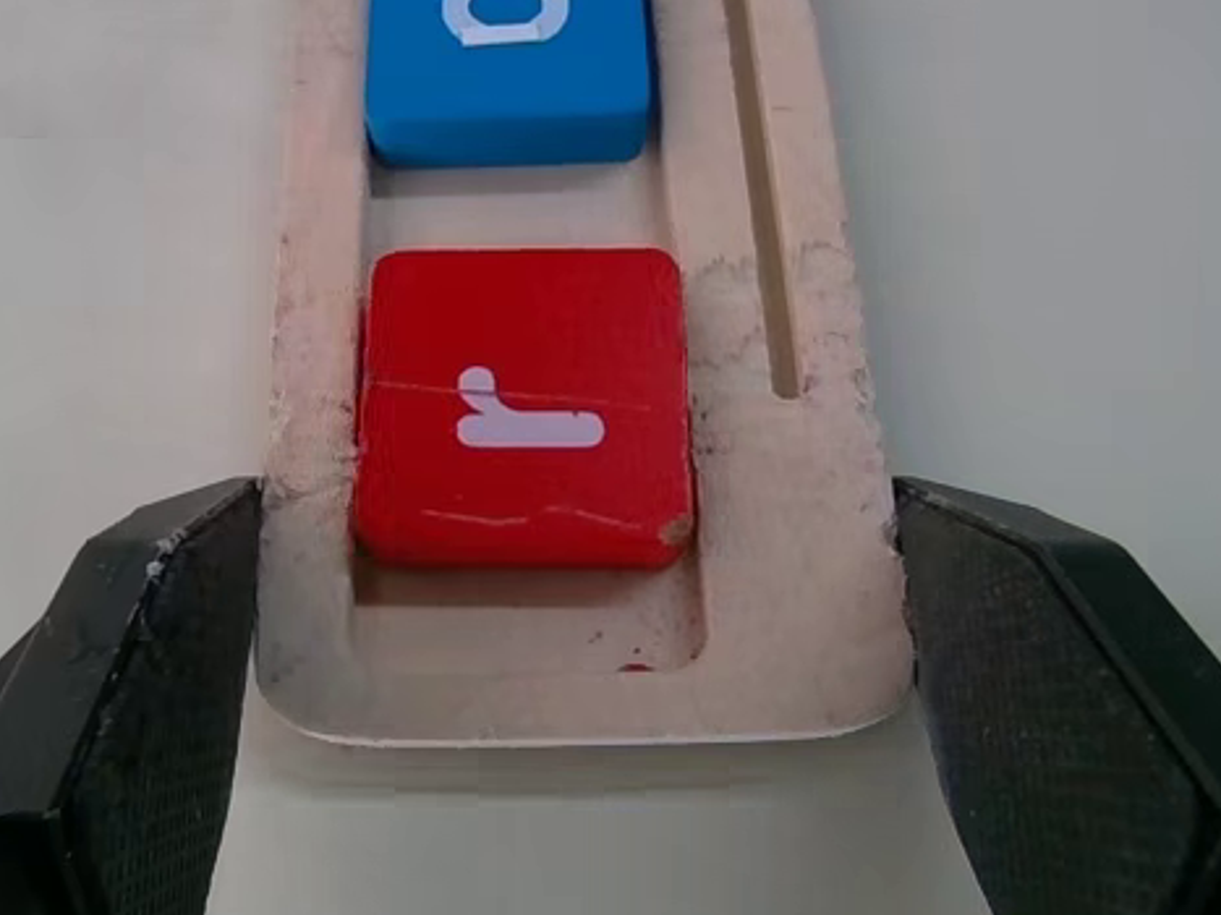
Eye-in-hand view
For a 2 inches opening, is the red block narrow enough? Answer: Yes
